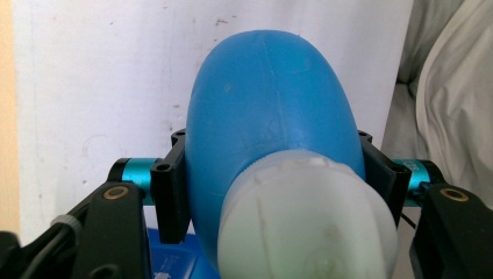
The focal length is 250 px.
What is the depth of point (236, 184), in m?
0.065
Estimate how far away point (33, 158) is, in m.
0.350
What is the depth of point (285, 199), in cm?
5.6
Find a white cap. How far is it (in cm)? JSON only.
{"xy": [307, 228], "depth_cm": 5.3}
